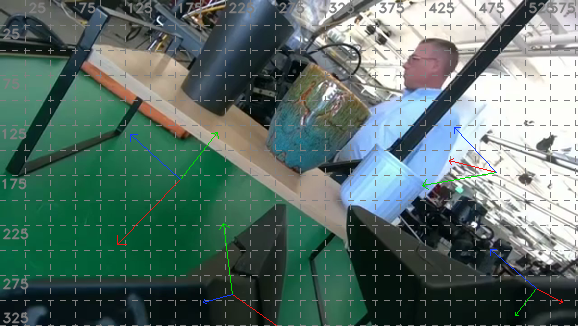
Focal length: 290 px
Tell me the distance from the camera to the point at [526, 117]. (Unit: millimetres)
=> 3343 mm
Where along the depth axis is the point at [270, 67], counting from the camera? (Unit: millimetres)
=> 546 mm
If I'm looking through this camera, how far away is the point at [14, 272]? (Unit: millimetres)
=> 256 mm
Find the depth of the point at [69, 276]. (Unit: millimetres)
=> 279 mm
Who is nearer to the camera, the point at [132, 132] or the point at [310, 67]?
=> the point at [310, 67]
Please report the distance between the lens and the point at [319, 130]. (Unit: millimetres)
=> 360 mm
